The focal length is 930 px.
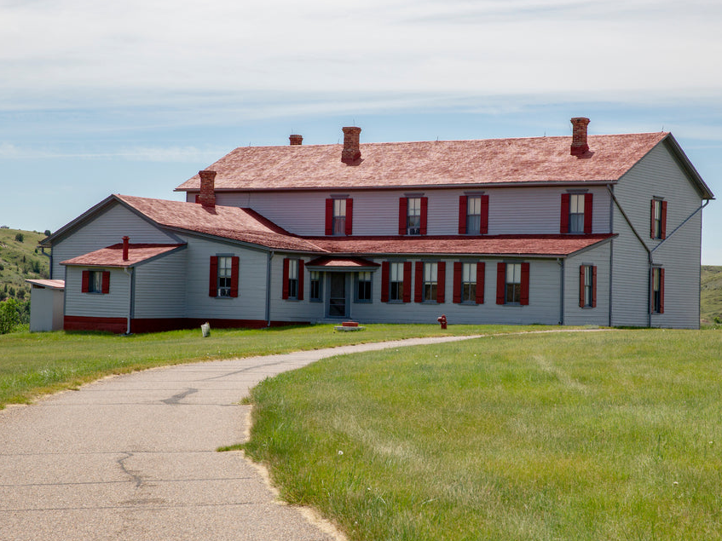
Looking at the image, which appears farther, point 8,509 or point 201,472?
point 201,472

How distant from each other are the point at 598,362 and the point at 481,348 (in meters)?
4.77

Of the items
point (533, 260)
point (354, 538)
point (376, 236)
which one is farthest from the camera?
point (376, 236)

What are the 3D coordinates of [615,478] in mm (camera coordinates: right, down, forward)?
(2455, 2010, 8970)

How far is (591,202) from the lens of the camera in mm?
41328

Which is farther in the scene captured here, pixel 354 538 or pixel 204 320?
pixel 204 320

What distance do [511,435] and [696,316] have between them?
129 ft

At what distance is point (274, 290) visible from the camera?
40725 mm

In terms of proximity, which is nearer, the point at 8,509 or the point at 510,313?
the point at 8,509

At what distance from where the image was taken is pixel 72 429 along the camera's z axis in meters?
11.5

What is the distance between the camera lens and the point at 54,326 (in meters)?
44.4

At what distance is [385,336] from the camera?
30.1 metres

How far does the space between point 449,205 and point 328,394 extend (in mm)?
31279

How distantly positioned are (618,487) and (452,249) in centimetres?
3276

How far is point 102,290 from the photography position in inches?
1583

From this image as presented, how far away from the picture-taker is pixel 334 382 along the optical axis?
16.2 m

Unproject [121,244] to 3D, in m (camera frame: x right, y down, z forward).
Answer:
(-10.88, -1.20, 42.64)

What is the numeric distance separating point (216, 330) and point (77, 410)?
27.3m

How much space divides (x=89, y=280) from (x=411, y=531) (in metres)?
36.1

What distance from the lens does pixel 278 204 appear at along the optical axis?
49.1m

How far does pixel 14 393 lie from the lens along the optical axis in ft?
47.5

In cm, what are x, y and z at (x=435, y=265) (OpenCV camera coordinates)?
(332, -23, 4161)

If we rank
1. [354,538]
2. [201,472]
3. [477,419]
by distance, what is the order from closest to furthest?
[354,538], [201,472], [477,419]
